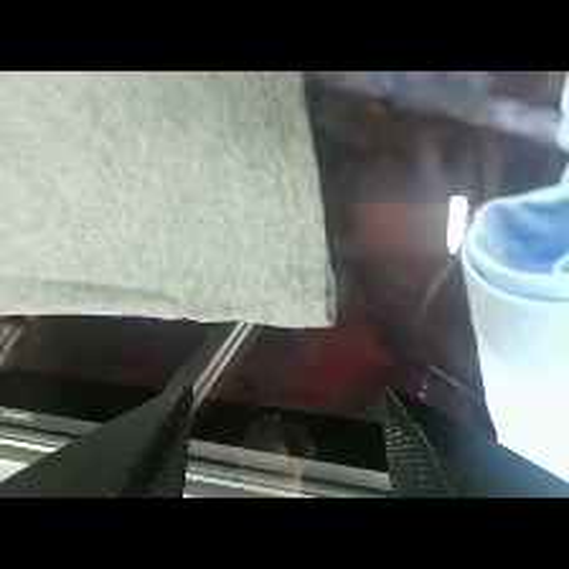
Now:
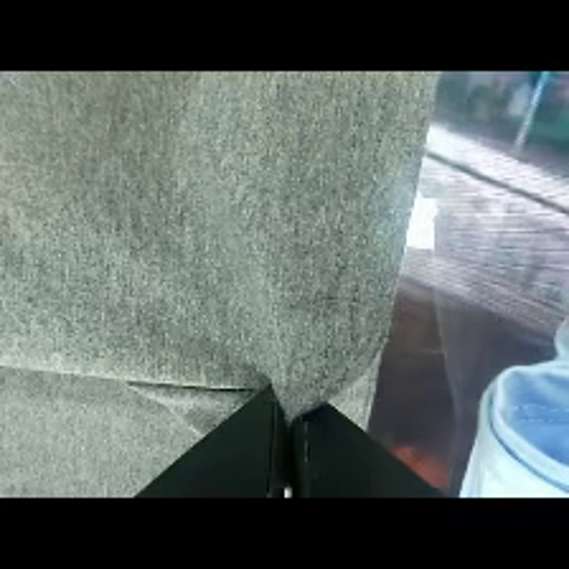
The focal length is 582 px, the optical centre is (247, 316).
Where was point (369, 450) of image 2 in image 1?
on the gripper
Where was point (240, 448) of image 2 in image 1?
on the gripper
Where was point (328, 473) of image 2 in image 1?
on the gripper
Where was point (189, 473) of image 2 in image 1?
on the gripper
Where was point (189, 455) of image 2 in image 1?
on the gripper
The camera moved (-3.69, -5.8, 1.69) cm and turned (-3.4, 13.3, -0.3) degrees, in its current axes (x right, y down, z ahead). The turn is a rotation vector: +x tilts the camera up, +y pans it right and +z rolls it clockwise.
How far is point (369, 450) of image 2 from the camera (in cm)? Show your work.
In image 1: it moves with the camera, so can't triangulate
Estimated depth ~ 11.9 cm
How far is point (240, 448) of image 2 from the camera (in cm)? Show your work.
In image 1: it moves with the camera, so can't triangulate
Estimated depth ~ 11.9 cm
